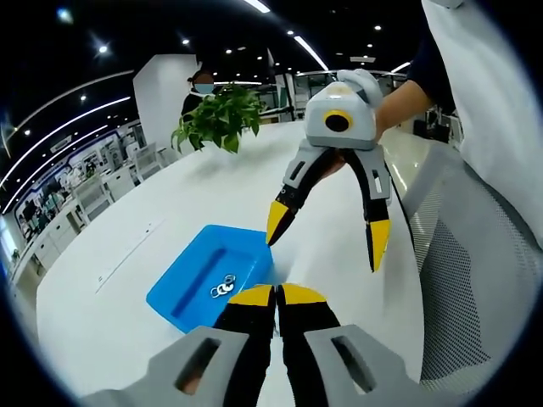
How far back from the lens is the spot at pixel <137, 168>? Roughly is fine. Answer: Around 2.1 m
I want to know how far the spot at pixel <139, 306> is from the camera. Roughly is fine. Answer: Around 0.2 m
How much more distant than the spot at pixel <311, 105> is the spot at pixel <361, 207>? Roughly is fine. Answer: Around 0.2 m
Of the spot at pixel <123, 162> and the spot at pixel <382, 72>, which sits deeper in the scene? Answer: The spot at pixel <382, 72>
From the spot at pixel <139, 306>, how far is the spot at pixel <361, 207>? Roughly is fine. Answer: Around 0.5 m
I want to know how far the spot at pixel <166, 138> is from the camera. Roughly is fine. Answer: Around 2.6 m
